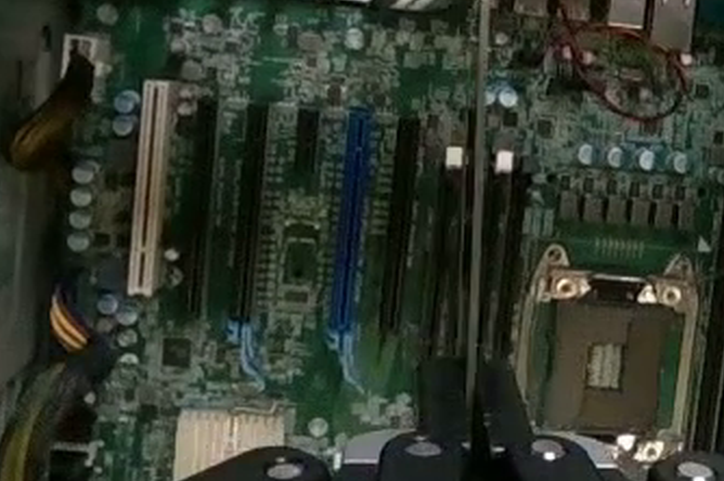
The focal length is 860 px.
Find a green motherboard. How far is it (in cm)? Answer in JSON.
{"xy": [313, 150], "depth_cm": 34.7}
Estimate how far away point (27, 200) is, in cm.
32.4
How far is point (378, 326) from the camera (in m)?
0.357
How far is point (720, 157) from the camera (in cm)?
36.6
